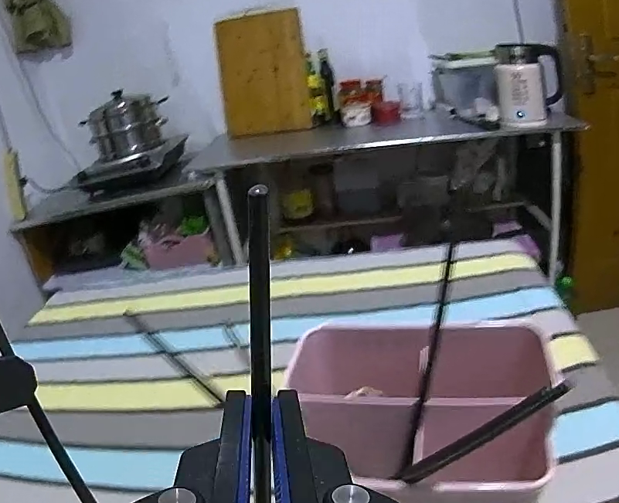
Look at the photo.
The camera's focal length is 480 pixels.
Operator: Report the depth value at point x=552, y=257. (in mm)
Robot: 1382 millimetres
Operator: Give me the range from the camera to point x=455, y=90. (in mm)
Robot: 1440 millimetres
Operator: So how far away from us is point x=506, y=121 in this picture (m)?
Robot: 1.239 metres
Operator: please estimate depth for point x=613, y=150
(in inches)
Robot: 51.2 inches
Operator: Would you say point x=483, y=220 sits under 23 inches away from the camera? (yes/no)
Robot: no
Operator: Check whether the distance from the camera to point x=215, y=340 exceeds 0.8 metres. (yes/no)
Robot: no
